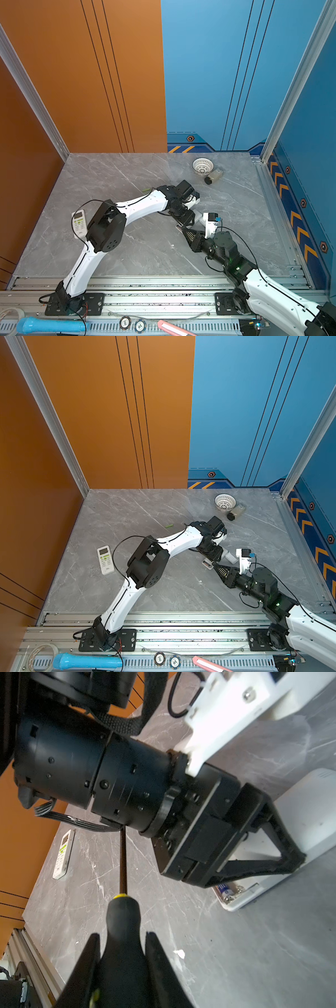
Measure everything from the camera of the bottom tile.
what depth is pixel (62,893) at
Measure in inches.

Approx. 17.2 in

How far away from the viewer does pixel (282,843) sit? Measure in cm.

Approx. 14.6 cm

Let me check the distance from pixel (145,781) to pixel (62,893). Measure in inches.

Approx. 17.4 in

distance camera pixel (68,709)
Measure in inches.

Approx. 3.8 in

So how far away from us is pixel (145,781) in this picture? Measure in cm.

Approx. 11.7 cm

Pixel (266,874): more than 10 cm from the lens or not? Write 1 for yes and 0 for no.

1

